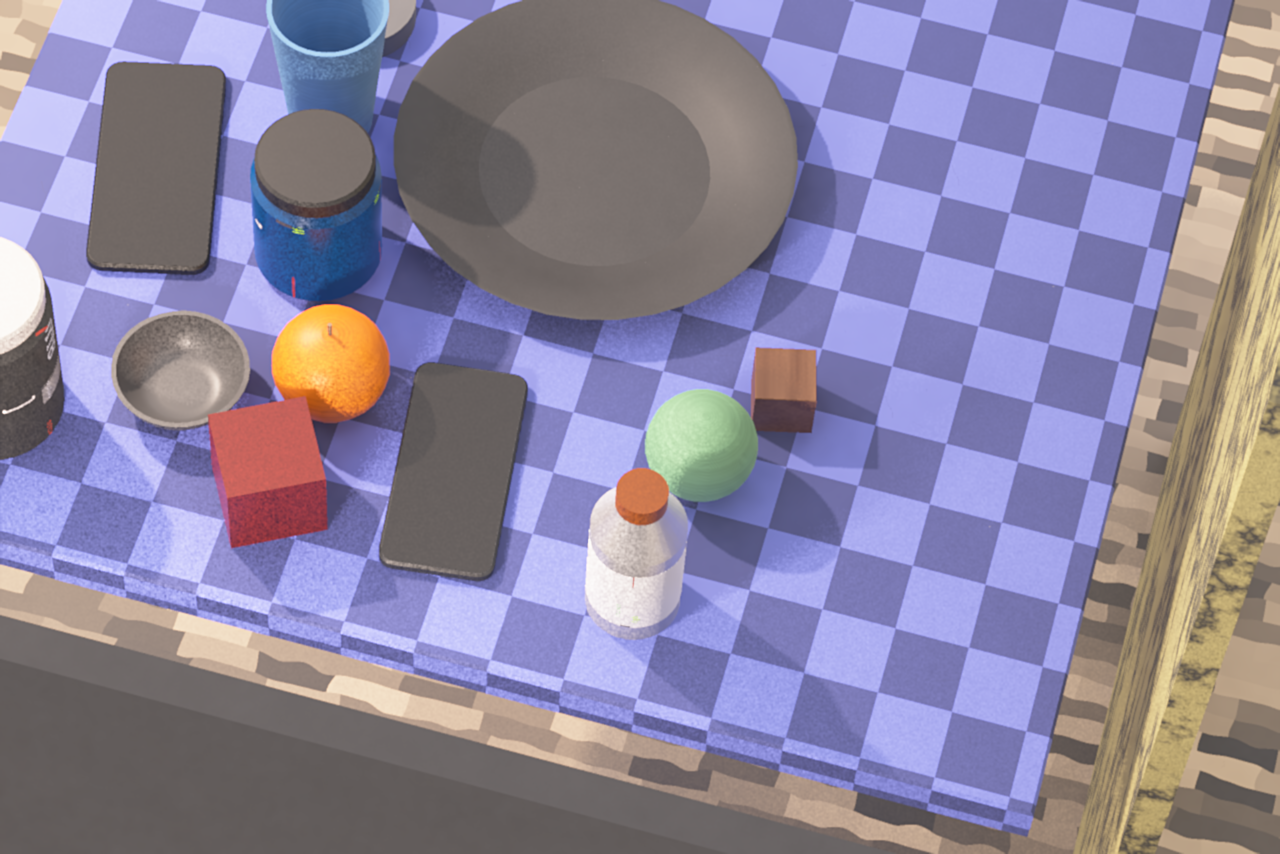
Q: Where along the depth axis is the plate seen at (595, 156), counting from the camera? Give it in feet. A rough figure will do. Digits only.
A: 8
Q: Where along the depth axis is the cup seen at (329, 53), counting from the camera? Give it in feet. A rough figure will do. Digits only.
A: 8
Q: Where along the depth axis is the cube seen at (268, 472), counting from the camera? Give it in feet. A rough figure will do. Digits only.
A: 8
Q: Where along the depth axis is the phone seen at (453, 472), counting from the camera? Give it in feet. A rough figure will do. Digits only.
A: 8
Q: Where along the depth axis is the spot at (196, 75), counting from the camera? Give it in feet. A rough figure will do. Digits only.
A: 8
